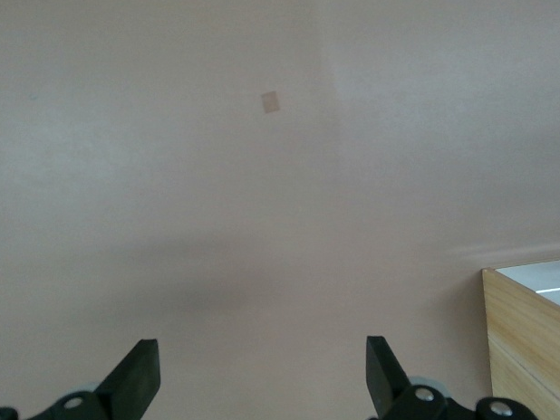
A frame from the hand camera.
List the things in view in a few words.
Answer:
pale surface, small tan square, black gripper fingers, wood-grained object
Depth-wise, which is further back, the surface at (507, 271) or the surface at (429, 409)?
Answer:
The surface at (507, 271)
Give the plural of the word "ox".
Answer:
oxen
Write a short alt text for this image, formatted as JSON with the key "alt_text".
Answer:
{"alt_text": "A pale, slightly shiny surface with a small tan square on it, two black gripper fingers at the bottom and the corner of a light wooden object at the right."}
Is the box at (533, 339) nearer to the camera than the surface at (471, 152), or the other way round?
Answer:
The box at (533, 339)
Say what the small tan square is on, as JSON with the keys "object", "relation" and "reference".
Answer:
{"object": "small tan square", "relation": "on", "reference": "pale surface"}
